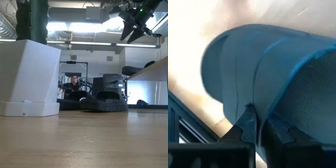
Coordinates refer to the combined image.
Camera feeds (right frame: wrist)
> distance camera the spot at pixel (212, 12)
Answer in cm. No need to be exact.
15
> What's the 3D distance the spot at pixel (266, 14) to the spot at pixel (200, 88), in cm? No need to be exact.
14
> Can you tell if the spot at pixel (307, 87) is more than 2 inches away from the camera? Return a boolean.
true
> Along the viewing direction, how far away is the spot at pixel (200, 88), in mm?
218
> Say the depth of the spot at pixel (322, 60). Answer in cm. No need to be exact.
12
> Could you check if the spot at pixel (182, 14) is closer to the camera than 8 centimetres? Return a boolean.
false
